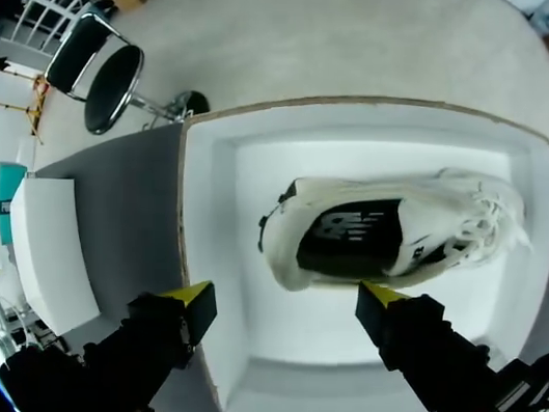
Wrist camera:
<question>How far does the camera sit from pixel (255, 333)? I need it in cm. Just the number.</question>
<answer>24.7</answer>
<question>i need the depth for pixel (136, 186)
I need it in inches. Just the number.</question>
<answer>10.8</answer>
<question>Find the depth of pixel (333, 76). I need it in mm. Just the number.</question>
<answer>942</answer>
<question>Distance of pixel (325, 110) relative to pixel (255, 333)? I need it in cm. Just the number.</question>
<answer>26.1</answer>
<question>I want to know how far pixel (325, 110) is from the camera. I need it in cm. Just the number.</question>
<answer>13.6</answer>
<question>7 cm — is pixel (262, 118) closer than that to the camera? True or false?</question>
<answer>False</answer>
